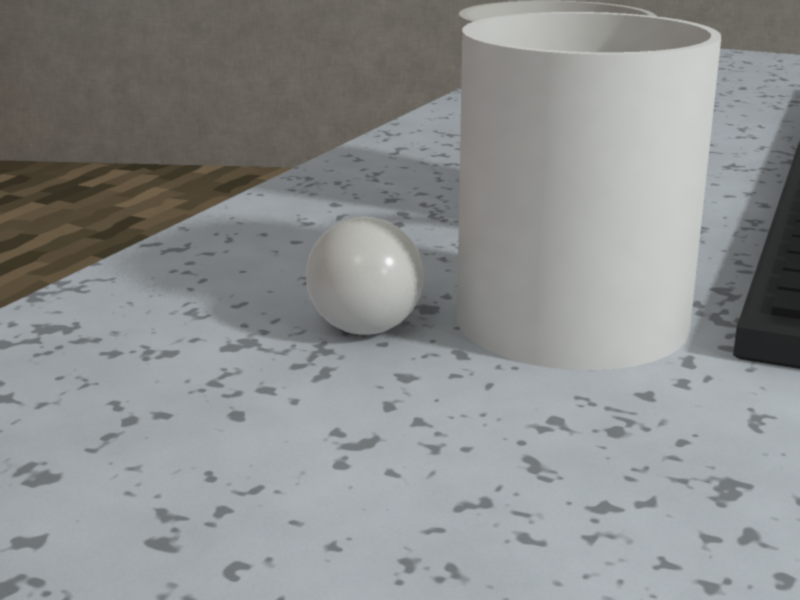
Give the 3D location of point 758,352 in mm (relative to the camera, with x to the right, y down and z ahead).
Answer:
(115, 17, 362)

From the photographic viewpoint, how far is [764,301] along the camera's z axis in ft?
1.24

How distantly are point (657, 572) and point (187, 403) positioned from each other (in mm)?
150

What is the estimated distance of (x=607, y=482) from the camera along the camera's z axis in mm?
298

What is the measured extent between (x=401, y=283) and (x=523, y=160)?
0.191 feet

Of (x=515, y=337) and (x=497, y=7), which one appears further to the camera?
(x=497, y=7)

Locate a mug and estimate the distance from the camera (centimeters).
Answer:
(582, 184), 33.7 centimeters

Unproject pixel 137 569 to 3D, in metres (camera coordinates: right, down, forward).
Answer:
(-0.061, 0.063, 0.264)

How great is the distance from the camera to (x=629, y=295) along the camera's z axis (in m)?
0.35

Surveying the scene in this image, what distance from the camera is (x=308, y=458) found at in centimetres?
31.0

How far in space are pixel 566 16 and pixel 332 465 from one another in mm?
185

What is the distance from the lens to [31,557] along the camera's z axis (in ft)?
0.88

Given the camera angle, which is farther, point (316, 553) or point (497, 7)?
point (497, 7)

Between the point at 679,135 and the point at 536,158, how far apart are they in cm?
4.3

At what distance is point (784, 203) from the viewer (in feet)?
1.56

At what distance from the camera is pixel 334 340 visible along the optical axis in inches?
15.02

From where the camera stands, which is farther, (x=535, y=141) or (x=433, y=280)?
(x=433, y=280)

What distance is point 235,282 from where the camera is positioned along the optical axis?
431 mm
